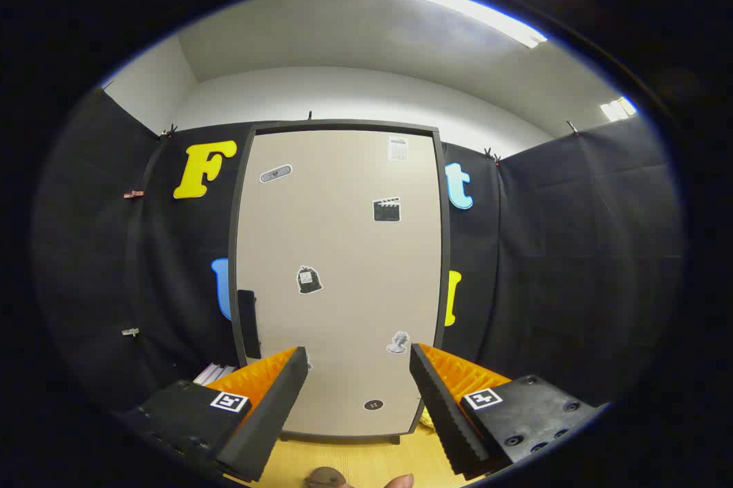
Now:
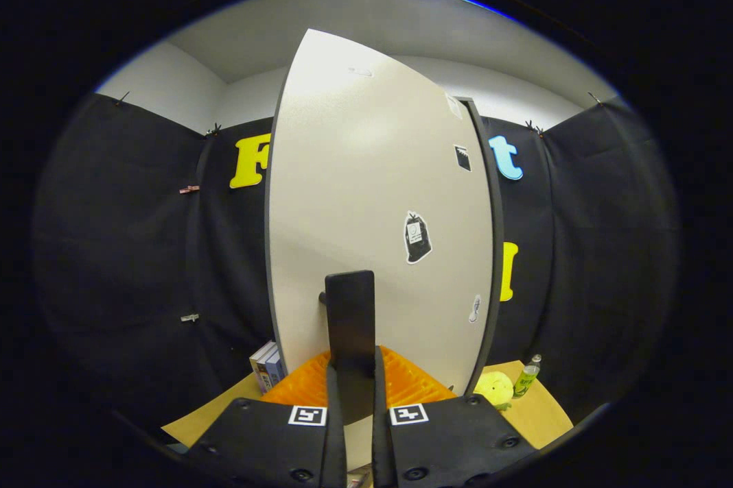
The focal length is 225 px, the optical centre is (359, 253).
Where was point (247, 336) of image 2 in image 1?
[186, 352]
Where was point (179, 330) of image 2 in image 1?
[121, 344]
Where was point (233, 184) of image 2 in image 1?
[177, 193]
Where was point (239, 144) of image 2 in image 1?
[190, 150]
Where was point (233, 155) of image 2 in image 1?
[182, 161]
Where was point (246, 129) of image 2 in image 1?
[200, 134]
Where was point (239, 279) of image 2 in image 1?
[177, 294]
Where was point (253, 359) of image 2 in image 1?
[194, 380]
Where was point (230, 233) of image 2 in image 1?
[170, 246]
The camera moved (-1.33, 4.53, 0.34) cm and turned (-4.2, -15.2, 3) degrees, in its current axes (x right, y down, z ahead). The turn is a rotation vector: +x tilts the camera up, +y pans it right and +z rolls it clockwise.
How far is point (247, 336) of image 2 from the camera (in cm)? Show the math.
Same point in image 1: (186, 352)
Lens distortion: too large to triangulate
Estimated depth ≈ 89.3 cm
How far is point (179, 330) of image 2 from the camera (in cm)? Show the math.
Same point in image 1: (121, 344)
Lens distortion: too large to triangulate
Estimated depth ≈ 70.5 cm
